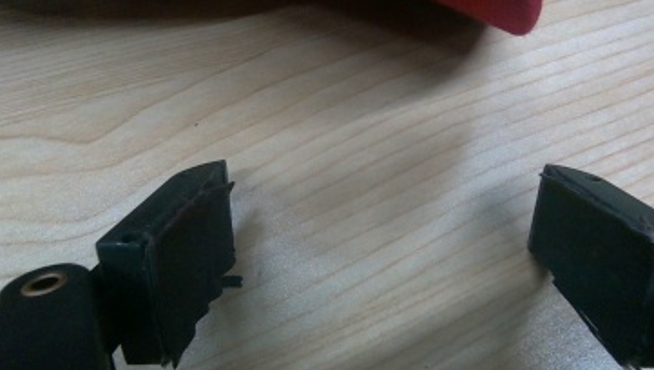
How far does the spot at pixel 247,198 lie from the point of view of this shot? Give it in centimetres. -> 10.7 cm.
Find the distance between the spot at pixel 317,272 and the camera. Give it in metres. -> 0.098 m.
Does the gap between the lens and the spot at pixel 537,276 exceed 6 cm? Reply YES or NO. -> YES.
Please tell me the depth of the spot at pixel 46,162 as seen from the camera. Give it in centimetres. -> 11.5 cm.
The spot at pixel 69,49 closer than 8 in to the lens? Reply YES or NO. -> YES.
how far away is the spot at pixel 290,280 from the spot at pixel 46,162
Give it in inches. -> 3.1 in.
